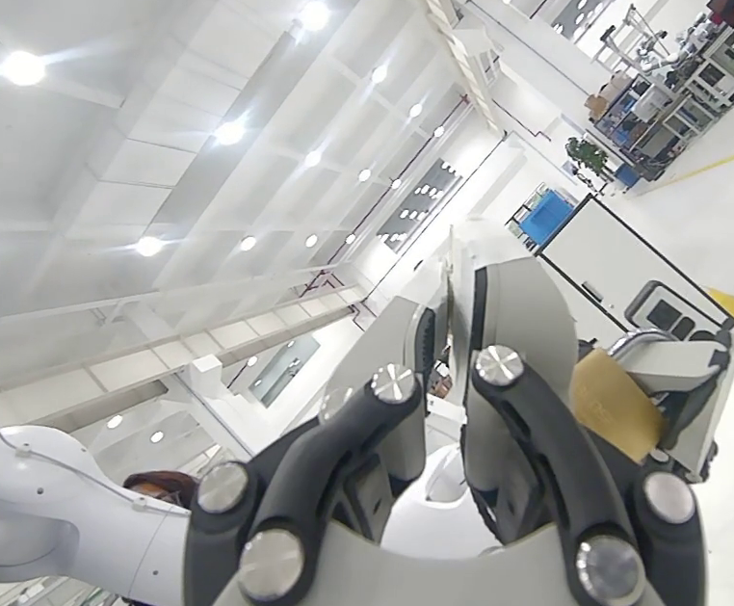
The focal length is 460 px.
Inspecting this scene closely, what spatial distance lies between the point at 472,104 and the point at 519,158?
96.3 centimetres

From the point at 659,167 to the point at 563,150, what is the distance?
1.170m

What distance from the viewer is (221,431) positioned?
5.599m

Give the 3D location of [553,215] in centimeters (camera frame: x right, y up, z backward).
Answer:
(143.5, 67.6, -334.6)

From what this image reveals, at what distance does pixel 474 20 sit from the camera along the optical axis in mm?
4342

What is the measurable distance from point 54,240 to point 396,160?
4101 mm

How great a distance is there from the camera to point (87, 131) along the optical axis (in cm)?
300.5

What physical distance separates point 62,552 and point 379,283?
5.913 m

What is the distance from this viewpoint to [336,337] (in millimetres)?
6588

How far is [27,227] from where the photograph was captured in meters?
3.153

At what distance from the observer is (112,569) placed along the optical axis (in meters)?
0.508

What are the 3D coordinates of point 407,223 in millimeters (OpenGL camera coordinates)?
(580, 1098, -6191)

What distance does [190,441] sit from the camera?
6113 mm

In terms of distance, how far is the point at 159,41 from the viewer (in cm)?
283.8

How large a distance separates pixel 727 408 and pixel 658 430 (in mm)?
357

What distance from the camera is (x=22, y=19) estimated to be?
2235mm

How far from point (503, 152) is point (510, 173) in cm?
29.9

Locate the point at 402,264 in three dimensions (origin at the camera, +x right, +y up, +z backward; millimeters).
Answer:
(504, 549, -6235)
